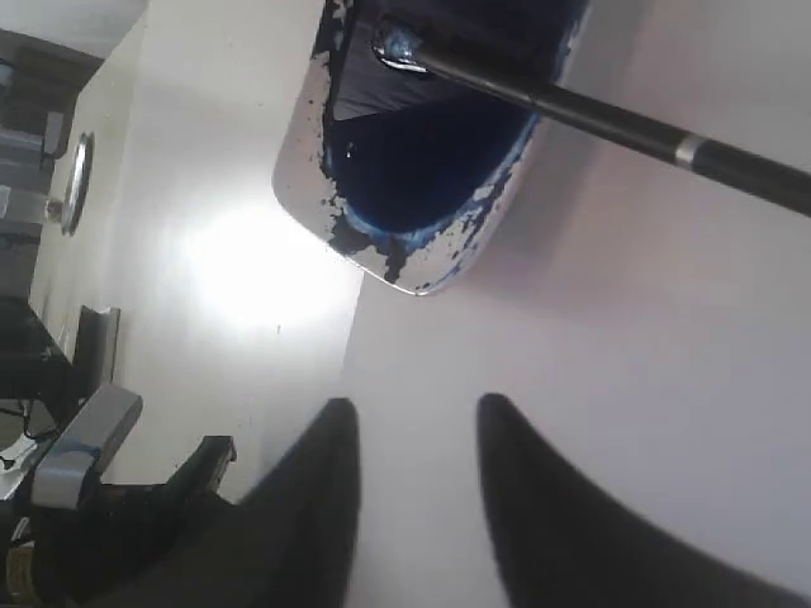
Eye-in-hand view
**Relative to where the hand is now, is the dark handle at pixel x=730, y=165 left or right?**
Right

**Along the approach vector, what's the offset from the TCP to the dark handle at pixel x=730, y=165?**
Approx. 0.056 m

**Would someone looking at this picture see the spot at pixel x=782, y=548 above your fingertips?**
No

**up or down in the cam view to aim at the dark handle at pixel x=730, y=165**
Up

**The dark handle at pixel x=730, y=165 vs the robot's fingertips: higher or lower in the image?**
Higher

